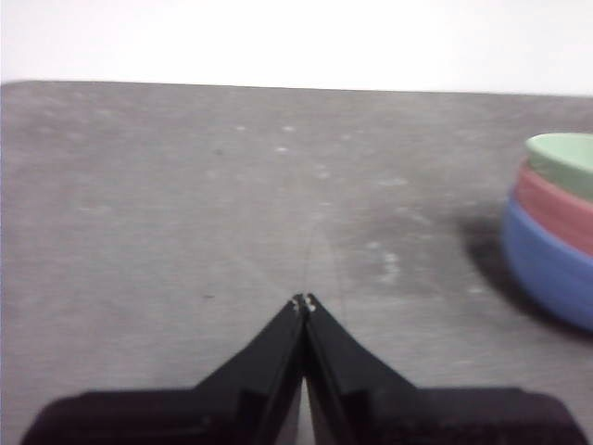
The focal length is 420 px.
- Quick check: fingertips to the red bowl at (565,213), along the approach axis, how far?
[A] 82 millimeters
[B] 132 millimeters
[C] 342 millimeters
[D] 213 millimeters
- [B]
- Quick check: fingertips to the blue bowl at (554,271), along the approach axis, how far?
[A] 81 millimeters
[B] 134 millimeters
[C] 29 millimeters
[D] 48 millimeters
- [B]
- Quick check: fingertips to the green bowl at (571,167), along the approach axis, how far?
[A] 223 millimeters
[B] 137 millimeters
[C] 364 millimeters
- [B]
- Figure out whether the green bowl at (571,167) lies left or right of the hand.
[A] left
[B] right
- [B]
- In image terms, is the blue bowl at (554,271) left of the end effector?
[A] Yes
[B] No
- [B]
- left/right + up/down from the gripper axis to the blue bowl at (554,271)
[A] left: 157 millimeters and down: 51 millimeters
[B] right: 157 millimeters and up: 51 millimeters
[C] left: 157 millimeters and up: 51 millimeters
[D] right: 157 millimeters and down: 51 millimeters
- [D]
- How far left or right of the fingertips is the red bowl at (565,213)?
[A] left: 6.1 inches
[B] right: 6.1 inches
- [B]
